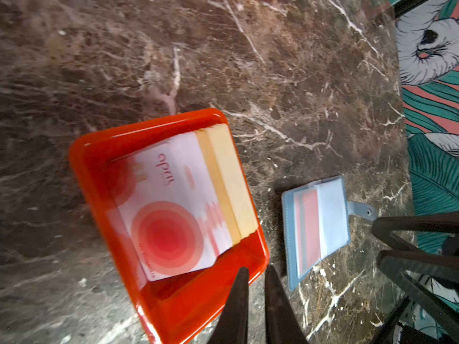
distance, fingertips to the orange tray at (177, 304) ... 92 millimetres.
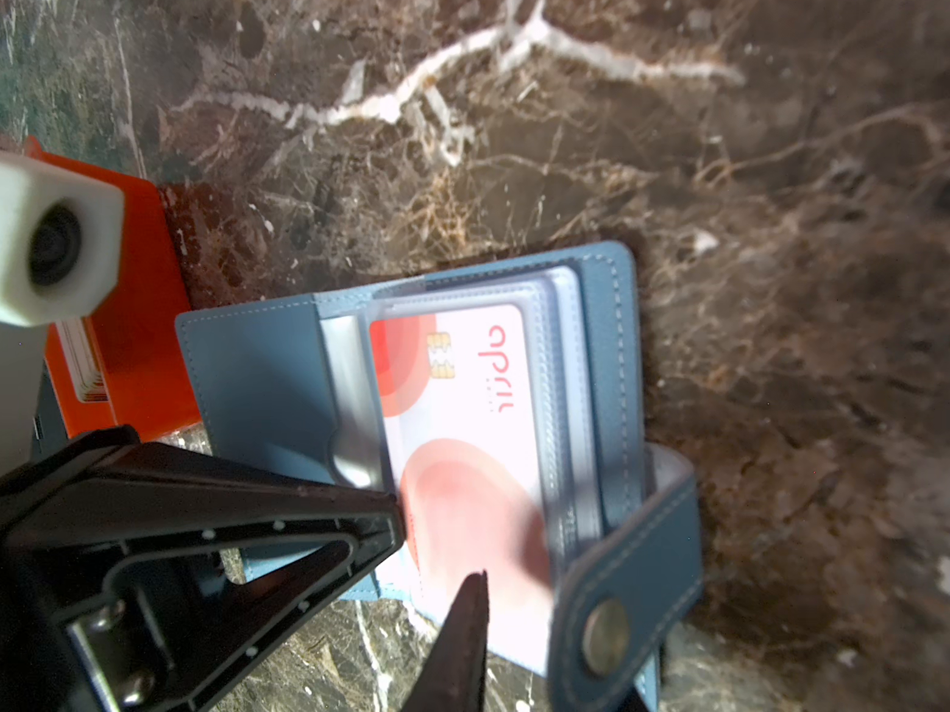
distance, fingertips to the card at (449, 357) ... 55 millimetres.
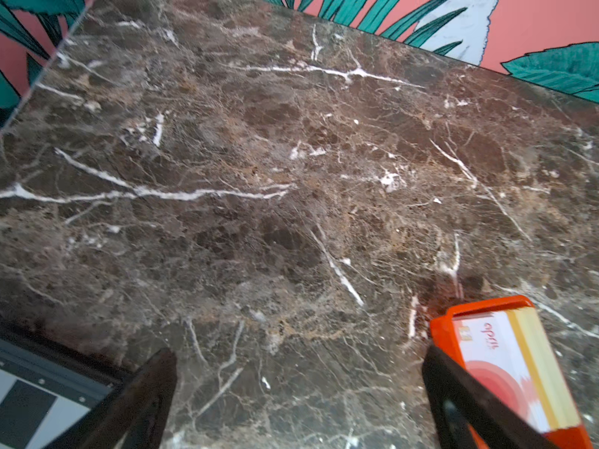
distance, fingertips to the small orange tray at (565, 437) ... 276 millimetres.
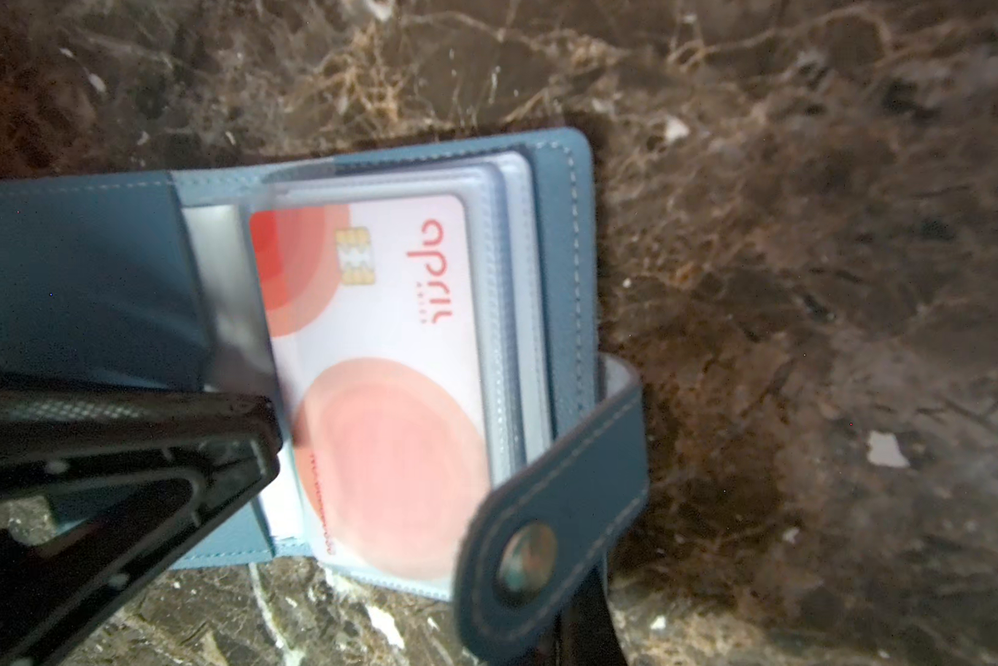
distance, fingertips to the card holder at (90, 303) ... 125 millimetres.
